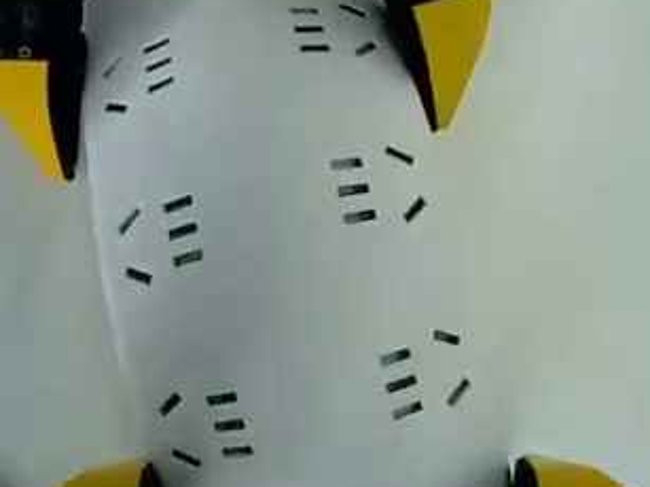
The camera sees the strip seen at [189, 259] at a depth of 10.5 centimeters.
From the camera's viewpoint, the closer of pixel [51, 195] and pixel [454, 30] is pixel [454, 30].
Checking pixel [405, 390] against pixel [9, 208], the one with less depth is pixel [405, 390].
